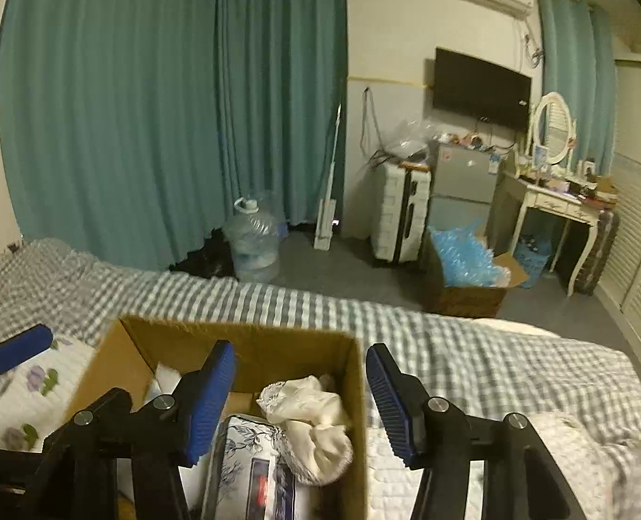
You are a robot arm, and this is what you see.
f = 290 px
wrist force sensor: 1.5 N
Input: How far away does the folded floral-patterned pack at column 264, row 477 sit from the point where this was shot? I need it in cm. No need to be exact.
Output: 15 cm
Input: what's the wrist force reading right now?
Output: 1.5 N
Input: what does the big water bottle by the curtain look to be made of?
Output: clear plastic
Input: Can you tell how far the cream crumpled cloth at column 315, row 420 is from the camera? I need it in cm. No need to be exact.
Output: 18 cm
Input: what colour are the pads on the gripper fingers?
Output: blue
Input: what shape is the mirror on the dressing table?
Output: oval
